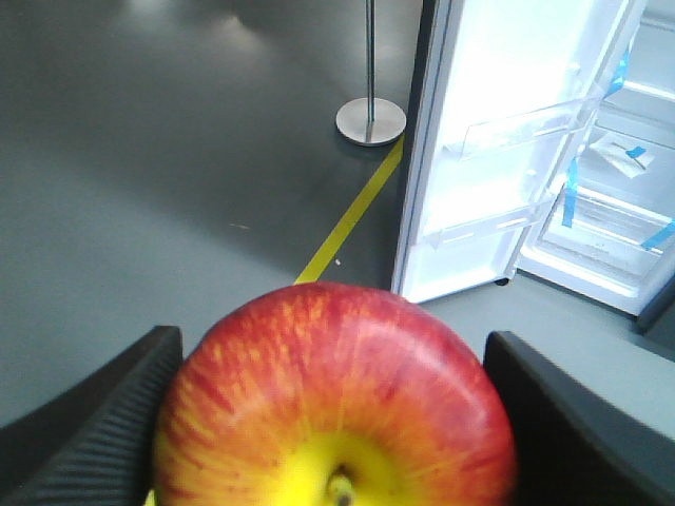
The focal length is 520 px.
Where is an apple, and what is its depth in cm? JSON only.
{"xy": [329, 394], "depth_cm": 9.2}
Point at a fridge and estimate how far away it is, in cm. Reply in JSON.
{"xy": [538, 166], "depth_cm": 112.9}
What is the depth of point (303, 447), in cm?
9.3
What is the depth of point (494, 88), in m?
0.917
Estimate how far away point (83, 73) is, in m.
2.292
